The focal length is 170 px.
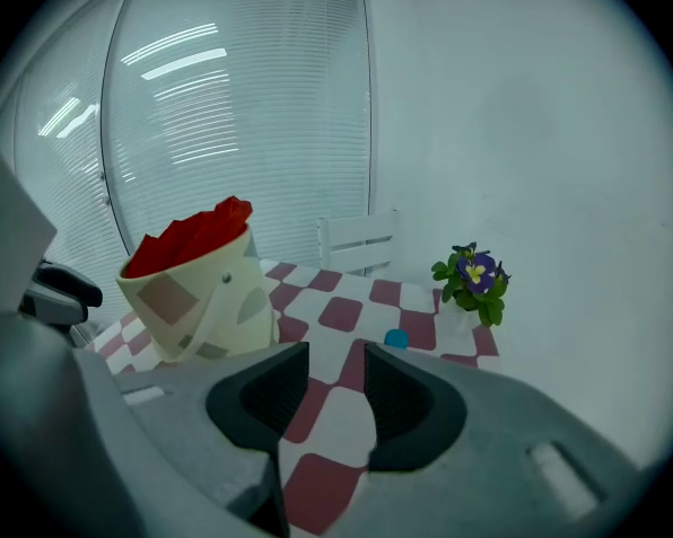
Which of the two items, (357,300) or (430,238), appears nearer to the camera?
(357,300)

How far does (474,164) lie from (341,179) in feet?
1.637

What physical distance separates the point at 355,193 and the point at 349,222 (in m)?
0.137

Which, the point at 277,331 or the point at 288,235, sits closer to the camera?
the point at 277,331

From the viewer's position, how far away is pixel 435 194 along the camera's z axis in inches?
24.73

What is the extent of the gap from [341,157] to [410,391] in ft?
2.293

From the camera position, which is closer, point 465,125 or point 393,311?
point 393,311

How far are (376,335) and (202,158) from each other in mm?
746

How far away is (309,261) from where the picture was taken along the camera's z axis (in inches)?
29.70

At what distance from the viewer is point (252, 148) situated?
477 mm

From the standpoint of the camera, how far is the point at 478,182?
1.475 feet

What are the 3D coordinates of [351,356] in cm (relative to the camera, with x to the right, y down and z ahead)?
(2.3, 13.4, 24.4)

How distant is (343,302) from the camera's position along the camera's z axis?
1.146 ft

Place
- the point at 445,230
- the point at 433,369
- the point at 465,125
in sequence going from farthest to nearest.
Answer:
the point at 445,230, the point at 465,125, the point at 433,369

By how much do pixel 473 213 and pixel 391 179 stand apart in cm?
34.7

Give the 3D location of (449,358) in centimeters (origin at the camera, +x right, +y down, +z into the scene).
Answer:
(17.7, 14.2, 22.2)

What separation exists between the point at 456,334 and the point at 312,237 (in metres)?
0.602

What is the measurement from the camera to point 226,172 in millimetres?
489

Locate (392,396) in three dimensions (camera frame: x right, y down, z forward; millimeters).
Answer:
(27, 62, 70)

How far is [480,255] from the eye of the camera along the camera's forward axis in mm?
203

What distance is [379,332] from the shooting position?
28.2 centimetres

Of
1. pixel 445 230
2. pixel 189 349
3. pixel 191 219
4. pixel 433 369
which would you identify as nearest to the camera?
pixel 433 369

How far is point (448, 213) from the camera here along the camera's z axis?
0.597 metres
